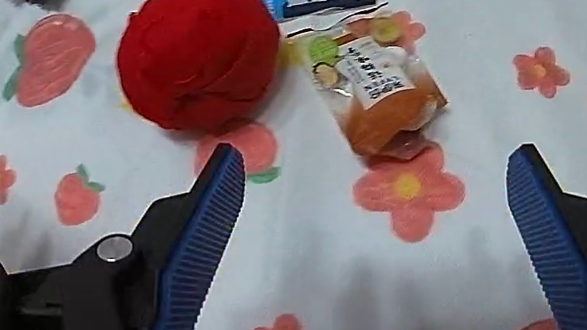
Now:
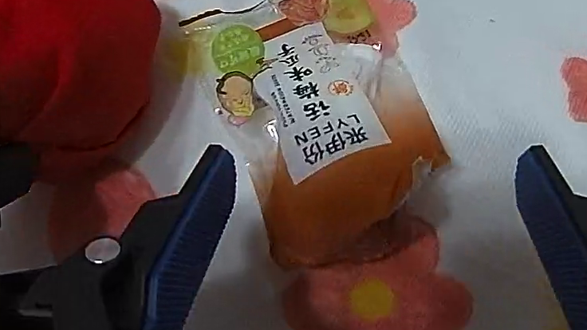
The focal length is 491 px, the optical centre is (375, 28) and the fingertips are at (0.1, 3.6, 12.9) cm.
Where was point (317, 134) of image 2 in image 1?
[376, 85]
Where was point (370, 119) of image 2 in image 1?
[404, 78]
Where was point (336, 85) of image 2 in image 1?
[383, 64]
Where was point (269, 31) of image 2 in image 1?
[341, 40]
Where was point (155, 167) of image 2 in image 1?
[272, 119]
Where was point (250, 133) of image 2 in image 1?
[333, 94]
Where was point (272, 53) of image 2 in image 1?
[344, 51]
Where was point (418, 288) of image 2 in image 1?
[433, 180]
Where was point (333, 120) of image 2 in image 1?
[384, 79]
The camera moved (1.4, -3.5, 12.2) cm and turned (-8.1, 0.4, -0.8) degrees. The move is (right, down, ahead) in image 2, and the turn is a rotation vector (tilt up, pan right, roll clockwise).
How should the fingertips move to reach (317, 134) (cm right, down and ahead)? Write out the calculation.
Same point in image 1: (376, 85)
Lens distortion: small
Corrected for the turn = (376, 85) rotated by (8.1, -0.4, 0.8) degrees = (372, 15)
Disparity in y = 15 - 134 = -119 px
Pixels from centre = 15 - 28 = -13 px
Depth = (focal length * move down - pixels from centre * move ahead) / disparity = (491 * (-3.5) - (-13) * 12.2) / (-119) = (-1718.5 - (-158.6)) / (-119) = -1559.9 / (-119) = 13.1 cm
Right of the camera = (x - centre x) * depth / focal length = (317 - 375) * 13.1 / 491 = -1.5 cm
Down from the camera = (y - centre y) * depth / focal length = (134 - 28) * 13.1 / 491 = 2.8 cm
Offset = (right, down, depth) - fingertips = (-1.5, 2.8, 13.1) - (0.1, 3.6, 12.9) = (-1.6, -0.8, 0.2) cm
Between the fingers? yes
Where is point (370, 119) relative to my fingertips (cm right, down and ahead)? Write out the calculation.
Same point in image 1: (404, 78)
Lens distortion: small
Corrected for the turn = (404, 78) rotated by (8.1, -0.4, 0.8) degrees = (400, 9)
Disparity in y = 9 - 119 = -110 px
Pixels from centre = 9 - 28 = -19 px
Depth = (focal length * move down - pixels from centre * move ahead) / disparity = (491 * (-3.5) - (-19) * 12.2) / (-110) = (-1718.5 - (-231.8)) / (-110) = -1486.7 / (-110) = 13.5 cm
Right of the camera = (x - centre x) * depth / focal length = (370 - 375) * 13.5 / 491 = -0.1 cm
Down from the camera = (y - centre y) * depth / focal length = (119 - 28) * 13.5 / 491 = 2.5 cm
Offset = (right, down, depth) - fingertips = (-0.1, 2.5, 13.5) - (0.1, 3.6, 12.9) = (-0.2, -1.1, 0.6) cm
Between the fingers? maybe
